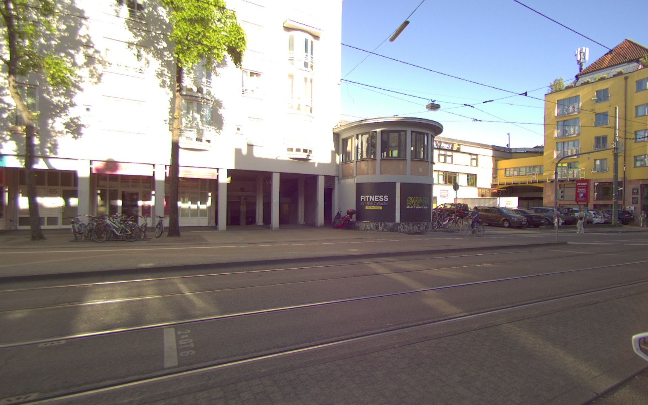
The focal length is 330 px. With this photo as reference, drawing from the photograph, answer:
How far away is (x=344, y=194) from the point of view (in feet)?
74.0

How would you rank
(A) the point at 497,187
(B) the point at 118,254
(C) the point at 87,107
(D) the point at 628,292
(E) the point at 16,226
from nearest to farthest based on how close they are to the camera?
(D) the point at 628,292 < (B) the point at 118,254 < (C) the point at 87,107 < (E) the point at 16,226 < (A) the point at 497,187

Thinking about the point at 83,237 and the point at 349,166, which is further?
the point at 349,166

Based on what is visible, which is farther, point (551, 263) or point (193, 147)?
point (193, 147)

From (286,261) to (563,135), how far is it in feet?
160

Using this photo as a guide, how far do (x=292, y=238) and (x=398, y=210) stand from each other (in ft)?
24.7

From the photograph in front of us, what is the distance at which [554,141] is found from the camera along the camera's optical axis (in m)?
45.2

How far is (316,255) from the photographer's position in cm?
956

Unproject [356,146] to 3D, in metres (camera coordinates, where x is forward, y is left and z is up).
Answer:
(21.73, -1.94, 3.67)

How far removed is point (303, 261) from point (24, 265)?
6.35 meters

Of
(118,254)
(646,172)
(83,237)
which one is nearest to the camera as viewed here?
(118,254)

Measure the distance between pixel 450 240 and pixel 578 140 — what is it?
3991 cm

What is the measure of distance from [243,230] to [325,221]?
7.82 meters

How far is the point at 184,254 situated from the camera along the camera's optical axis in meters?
9.21

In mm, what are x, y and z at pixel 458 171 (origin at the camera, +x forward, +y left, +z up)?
(50286, -19914, 4825)

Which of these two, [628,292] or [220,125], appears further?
[220,125]

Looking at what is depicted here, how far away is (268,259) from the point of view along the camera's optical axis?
29.2ft

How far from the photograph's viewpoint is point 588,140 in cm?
4158

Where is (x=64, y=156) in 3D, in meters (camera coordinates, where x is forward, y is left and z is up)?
(15.80, 12.46, 2.20)

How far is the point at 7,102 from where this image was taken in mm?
14621

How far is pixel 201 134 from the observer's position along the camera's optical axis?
18.6m

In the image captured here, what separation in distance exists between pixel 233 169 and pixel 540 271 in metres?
18.8

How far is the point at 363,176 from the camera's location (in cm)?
2099
